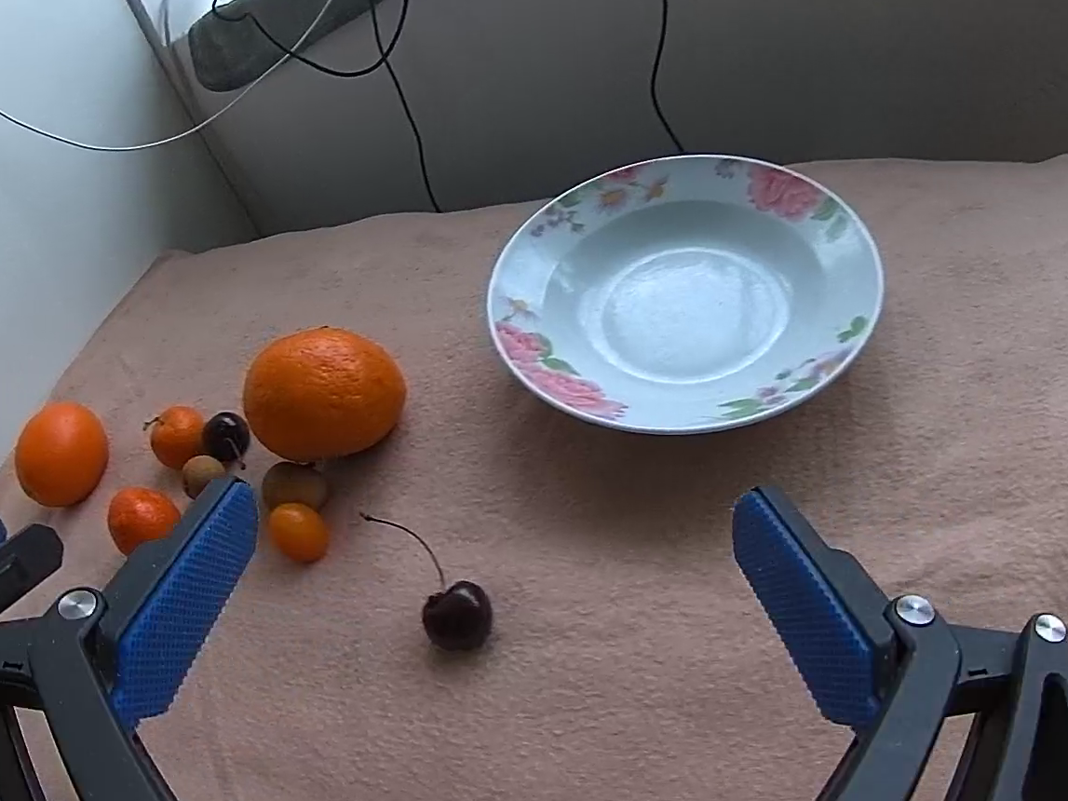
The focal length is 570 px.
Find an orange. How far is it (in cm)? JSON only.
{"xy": [323, 391], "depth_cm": 22.6}
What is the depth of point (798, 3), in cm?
35.3
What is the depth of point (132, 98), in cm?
49.1
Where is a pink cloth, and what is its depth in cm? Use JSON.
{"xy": [923, 458], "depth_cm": 16.7}
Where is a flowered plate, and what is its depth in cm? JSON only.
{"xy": [696, 291], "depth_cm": 26.7}
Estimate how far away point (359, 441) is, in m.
0.238
